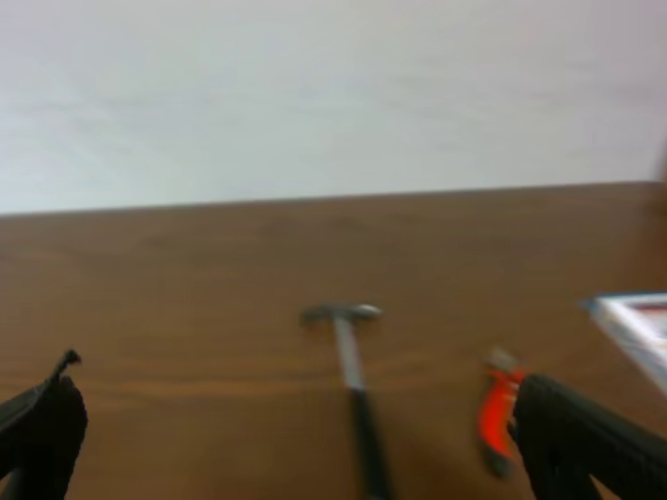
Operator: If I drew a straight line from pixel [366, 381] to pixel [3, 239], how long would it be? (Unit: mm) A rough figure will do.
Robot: Straight line: 471 mm.
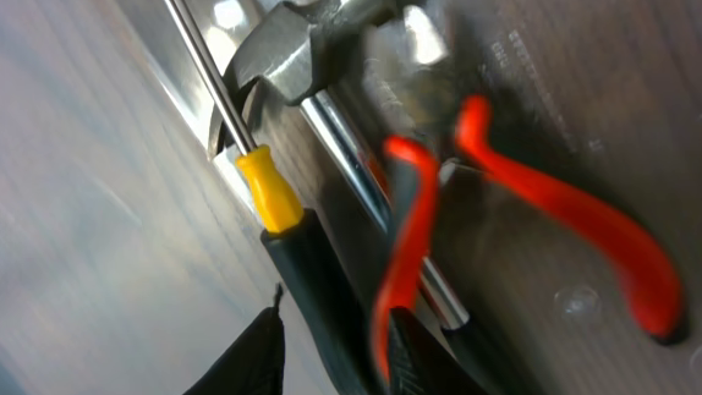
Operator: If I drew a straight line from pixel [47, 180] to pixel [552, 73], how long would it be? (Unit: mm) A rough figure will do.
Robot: Straight line: 196 mm.
